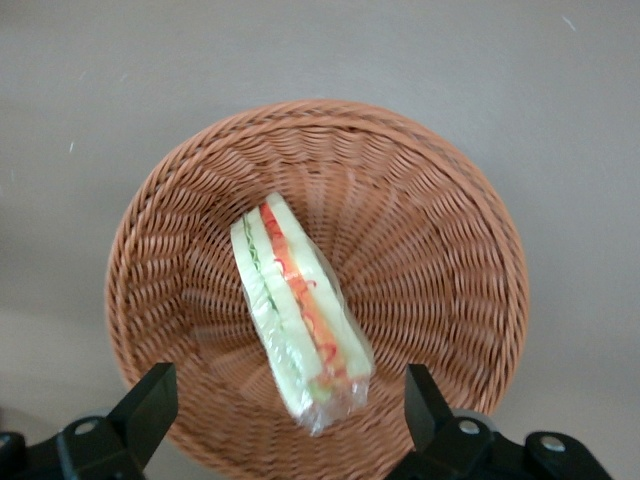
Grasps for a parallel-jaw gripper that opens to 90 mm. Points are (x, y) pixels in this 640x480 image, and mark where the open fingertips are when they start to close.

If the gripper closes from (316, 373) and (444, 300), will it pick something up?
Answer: No

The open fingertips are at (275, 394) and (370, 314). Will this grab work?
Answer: Yes

